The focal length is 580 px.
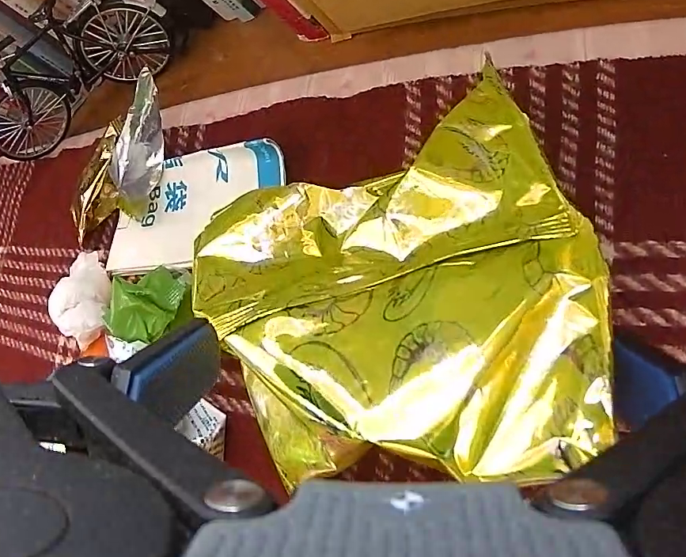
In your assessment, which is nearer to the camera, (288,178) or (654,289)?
(654,289)

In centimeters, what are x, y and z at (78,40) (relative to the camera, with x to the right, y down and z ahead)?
(-17.3, -14.4, 32.9)

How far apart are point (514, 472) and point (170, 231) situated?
0.222 metres

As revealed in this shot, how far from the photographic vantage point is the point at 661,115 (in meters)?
0.175

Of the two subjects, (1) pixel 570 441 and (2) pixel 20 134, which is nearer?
(1) pixel 570 441

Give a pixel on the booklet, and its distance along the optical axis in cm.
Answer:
(192,210), 28.6 cm

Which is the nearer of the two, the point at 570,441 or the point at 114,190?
the point at 570,441

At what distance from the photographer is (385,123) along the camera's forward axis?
237mm

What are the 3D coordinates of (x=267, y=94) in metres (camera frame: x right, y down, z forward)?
(-0.040, -0.093, 0.291)

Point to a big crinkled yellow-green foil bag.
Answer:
(407, 289)

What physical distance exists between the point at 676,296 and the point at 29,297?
370mm

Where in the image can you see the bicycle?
[75,66]

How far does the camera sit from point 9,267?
388 mm

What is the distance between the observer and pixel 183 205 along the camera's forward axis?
29.1cm

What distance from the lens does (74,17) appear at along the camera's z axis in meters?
0.310

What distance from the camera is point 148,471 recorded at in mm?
68

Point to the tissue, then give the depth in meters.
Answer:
(78, 297), 0.276 meters

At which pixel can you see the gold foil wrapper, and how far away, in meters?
[124, 161], 0.291 meters

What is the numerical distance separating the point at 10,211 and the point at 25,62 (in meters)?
0.119

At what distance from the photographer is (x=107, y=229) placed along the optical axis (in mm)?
329

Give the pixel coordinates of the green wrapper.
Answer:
(146, 305)

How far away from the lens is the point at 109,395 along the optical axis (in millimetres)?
83
